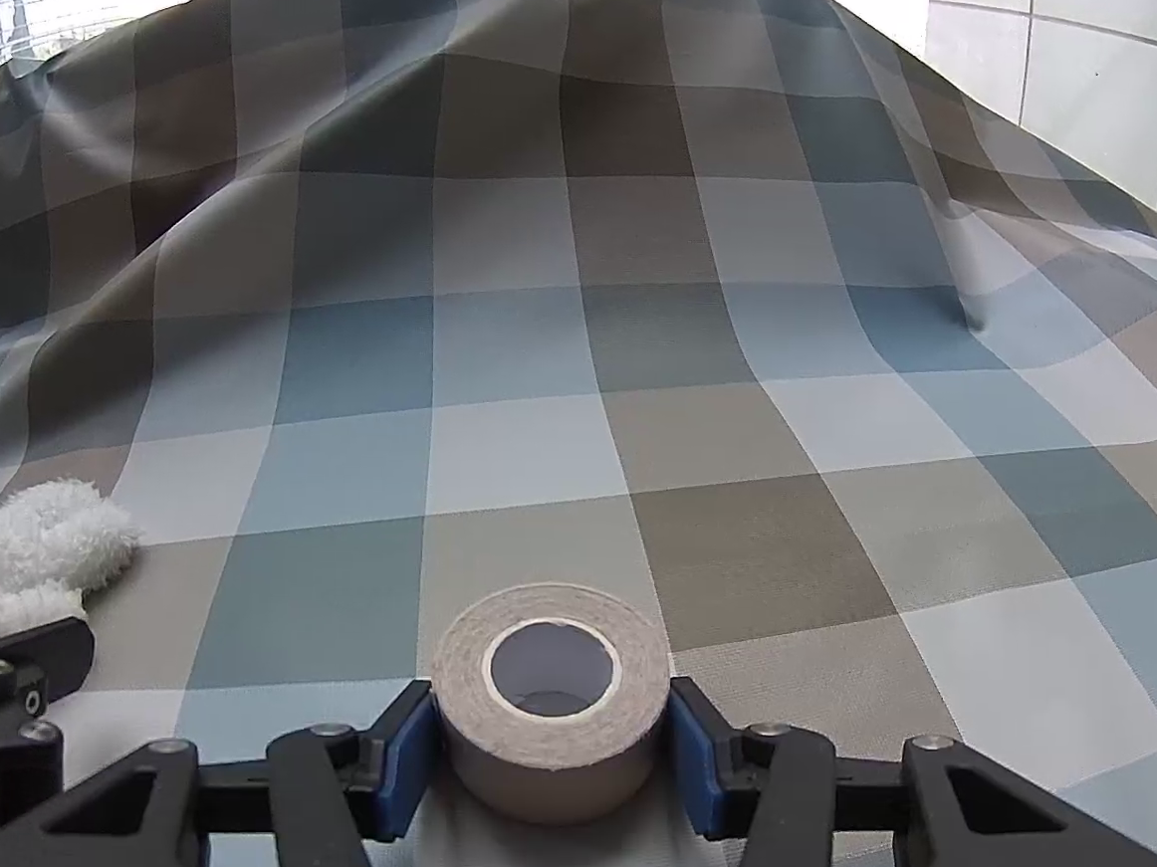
Q1. To stop the white plush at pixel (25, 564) from being pushed sideways into the beige tape roll, which side of the white plush should a stopper go on, right or left, as the camera sees it?
A1. right

Q2. If the beige tape roll is tapped gently on its left side as the camera sees it, so it shifts a bit, are the white plush and the beige tape roll further apart or closer together afterwards?
A2. further apart

